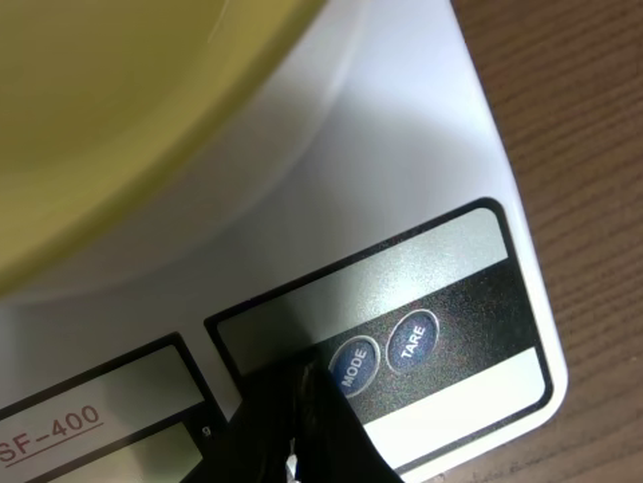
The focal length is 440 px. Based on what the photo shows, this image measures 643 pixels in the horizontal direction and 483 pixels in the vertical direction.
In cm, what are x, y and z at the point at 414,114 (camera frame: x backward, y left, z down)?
(-8.9, -1.9, -2.6)

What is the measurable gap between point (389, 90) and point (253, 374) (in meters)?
0.07

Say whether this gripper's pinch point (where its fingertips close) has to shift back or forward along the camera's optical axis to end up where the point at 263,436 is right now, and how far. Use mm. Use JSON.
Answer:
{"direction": "back", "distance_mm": 28}

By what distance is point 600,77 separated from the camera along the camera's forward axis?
11.9 centimetres

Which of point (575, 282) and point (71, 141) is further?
point (575, 282)

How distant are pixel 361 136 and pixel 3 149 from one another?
2.77 inches

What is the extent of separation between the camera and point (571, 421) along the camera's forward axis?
12.7 cm

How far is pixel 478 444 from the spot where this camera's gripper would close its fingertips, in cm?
4.9

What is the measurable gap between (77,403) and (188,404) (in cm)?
2.3

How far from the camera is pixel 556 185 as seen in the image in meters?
0.12

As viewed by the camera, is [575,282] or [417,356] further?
[575,282]

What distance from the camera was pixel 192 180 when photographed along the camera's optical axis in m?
0.08

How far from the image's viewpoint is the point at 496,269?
98mm

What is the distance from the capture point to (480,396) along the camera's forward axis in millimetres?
104

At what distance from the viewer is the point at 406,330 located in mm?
97

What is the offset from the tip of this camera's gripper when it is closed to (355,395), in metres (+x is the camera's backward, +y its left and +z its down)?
(-0.003, -0.014, 0.001)

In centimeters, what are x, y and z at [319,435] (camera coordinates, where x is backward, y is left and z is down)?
(-7.0, 0.0, 3.1)

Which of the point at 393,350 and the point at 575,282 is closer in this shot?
the point at 393,350

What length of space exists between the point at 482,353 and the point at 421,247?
3.0 centimetres

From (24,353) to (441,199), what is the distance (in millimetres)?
91

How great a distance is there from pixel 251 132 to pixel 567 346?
0.10 metres

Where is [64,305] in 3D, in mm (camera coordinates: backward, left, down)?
(-83, 51, 13)

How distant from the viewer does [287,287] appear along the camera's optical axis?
0.298ft

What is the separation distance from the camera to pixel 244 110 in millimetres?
82

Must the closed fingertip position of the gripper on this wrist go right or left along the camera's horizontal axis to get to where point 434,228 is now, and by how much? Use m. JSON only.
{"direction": "right", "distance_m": 0.030}
